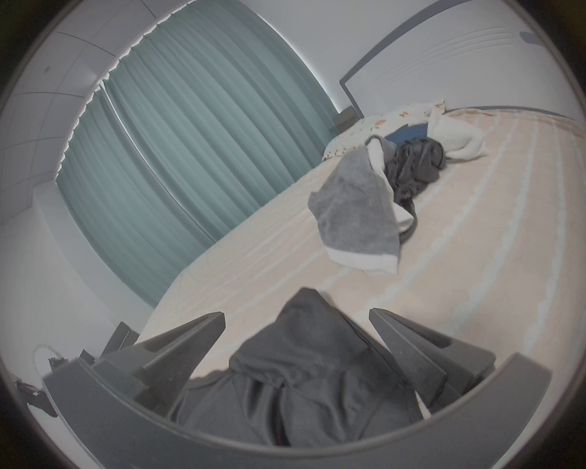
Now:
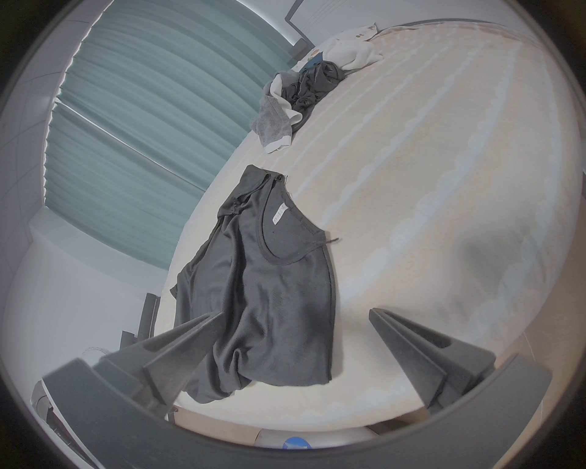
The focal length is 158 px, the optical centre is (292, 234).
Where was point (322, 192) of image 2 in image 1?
out of view
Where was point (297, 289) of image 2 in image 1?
out of view
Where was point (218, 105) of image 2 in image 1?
[251, 155]
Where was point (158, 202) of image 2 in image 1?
[161, 235]
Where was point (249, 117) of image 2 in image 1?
[280, 176]
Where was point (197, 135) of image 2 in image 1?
[222, 179]
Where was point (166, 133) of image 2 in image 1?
[191, 167]
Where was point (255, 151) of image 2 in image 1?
[299, 236]
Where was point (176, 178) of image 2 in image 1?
[187, 217]
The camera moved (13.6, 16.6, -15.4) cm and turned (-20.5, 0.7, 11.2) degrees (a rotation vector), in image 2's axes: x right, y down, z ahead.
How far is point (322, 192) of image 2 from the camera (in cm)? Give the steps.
Match in image 1: out of view, so can't triangulate
Depth by eye ~ 18.6 cm
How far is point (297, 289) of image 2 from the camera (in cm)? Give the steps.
Match in image 1: out of view, so can't triangulate
Depth by eye ~ 14.6 cm
